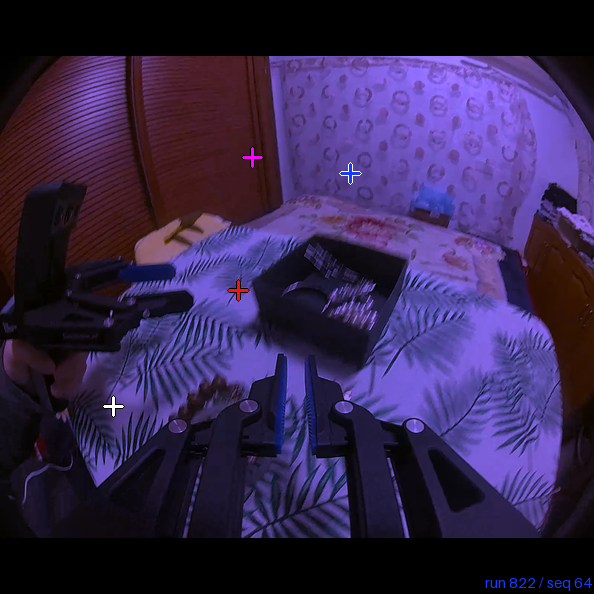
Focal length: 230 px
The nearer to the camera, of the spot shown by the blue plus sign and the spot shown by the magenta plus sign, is the spot shown by the magenta plus sign.
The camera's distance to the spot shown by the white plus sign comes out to 7.0 in.
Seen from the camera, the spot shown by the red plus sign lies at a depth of 12.3 in.
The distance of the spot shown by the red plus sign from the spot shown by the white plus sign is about 9.1 in.
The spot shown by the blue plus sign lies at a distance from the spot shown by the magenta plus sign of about 43.0 in.
